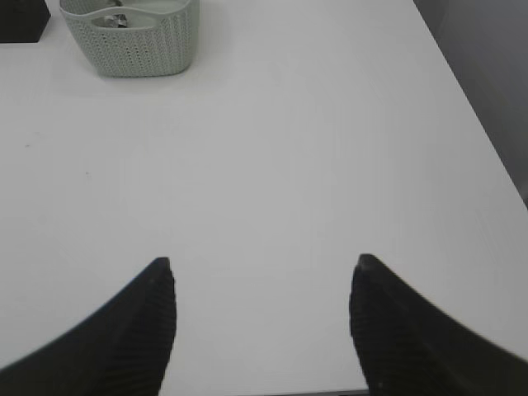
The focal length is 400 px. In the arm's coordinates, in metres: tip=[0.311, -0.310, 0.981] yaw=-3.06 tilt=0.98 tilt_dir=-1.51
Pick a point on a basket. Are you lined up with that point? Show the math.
Basket: at (135, 37)
Going straight down, the gripper lands at: (251, 370)
Offset right in the picture ≈ -0.128 m
Offset up in the picture ≈ 0.340 m
Picture right, in the arm's axes = (cos(yaw), sin(yaw)) = (cos(-3.06), sin(-3.06)) = (-0.997, -0.082)
Picture up, in the arm's axes = (-sin(yaw), cos(yaw)) = (0.082, -0.997)
Move = offset right * picture right + offset up * picture up = -0.128 * (-0.997, -0.082) + 0.340 * (0.082, -0.997) = (0.155, -0.328) m
Target = tip + move = (0.311, -0.310) + (0.155, -0.328) = (0.466, -0.638) m
Length of the move = sqrt(0.155^2 + (-0.328)^2) = 0.363 m
Lined up (within 0.02 m)? 0.363 >= 0.02, so no
